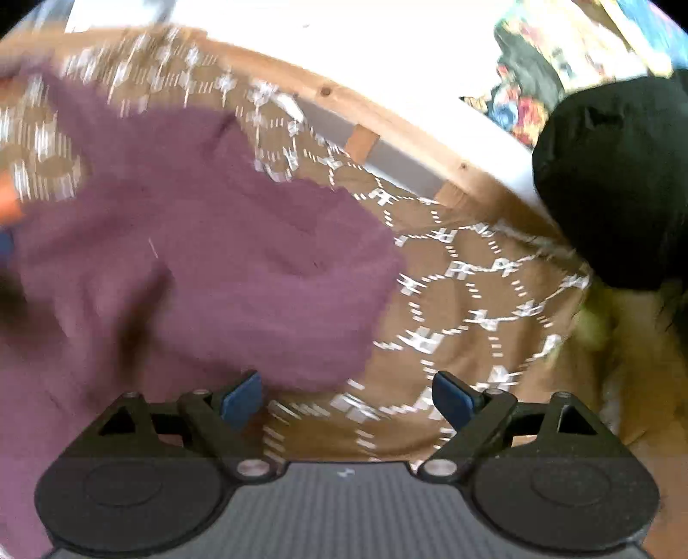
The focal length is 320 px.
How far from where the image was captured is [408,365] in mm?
290

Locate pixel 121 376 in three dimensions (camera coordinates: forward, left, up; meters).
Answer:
(0.162, 0.144, -0.050)

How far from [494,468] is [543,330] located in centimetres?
28.9

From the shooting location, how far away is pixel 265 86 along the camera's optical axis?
0.470 meters

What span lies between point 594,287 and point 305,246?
0.367m

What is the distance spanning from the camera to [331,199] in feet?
1.279

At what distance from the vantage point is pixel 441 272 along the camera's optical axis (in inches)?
14.19

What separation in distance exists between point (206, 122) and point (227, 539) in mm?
466

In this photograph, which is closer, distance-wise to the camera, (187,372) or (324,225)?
(187,372)

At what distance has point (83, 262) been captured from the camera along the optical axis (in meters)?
0.194

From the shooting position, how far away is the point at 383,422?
24.2 centimetres

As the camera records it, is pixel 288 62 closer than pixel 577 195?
No

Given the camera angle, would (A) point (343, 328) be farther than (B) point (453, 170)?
No

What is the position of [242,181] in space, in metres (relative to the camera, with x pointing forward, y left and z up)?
(0.351, 0.126, 0.141)

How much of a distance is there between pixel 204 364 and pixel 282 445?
0.079 m

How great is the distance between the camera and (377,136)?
0.513 metres

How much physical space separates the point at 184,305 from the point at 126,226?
110 millimetres

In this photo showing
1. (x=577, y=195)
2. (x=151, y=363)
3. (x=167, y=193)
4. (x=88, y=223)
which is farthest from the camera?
(x=167, y=193)

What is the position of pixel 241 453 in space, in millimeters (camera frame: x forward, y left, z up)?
(61, 23, -33)

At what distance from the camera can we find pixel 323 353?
10.22 inches

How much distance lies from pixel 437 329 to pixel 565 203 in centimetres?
20.5

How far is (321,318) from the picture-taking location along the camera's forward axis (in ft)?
0.913

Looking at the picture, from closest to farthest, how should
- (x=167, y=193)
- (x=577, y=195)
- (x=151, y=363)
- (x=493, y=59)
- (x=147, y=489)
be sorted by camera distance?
1. (x=147, y=489)
2. (x=151, y=363)
3. (x=577, y=195)
4. (x=167, y=193)
5. (x=493, y=59)
